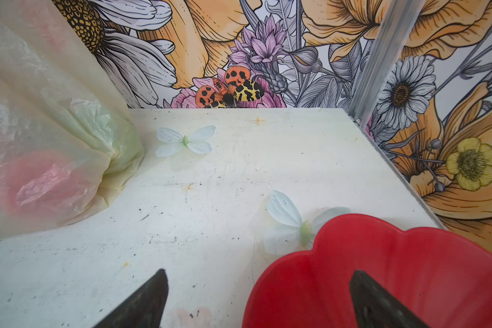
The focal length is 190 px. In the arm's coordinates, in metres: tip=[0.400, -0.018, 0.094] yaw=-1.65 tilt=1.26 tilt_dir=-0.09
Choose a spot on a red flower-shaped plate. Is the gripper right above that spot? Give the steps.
Red flower-shaped plate: pixel (461, 290)
Going straight down, the gripper lands at: (255, 305)
Gap right in the picture ≈ 0.167 m
Gap up in the picture ≈ 0.013 m
Picture right, in the arm's axes = (cos(yaw), sin(yaw)) = (cos(-1.65), sin(-1.65)) = (-0.079, -0.997)
Picture up, in the arm's axes = (-sin(yaw), cos(yaw)) = (0.997, -0.079)
Move = gap right × picture right + gap up × picture up = 0.167 × (-0.079, -0.997) + 0.013 × (0.997, -0.079) = (0.000, -0.168) m
Goal = tip + move = (0.400, -0.018) + (0.000, -0.168) = (0.400, -0.186) m
Length of the move = √(0.000² + (-0.168)²) = 0.168 m
Lined up (within 0.02 m)? 0.168 ≥ 0.02, so no
